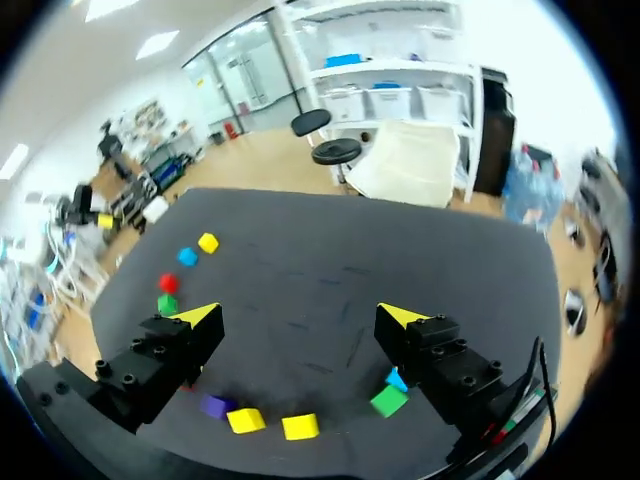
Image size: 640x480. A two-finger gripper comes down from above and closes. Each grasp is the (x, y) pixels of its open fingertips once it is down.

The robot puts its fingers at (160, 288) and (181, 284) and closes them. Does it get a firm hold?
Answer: Yes

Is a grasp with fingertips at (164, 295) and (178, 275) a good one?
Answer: Yes

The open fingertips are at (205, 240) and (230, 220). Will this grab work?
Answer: No

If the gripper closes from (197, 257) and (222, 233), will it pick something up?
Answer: Yes

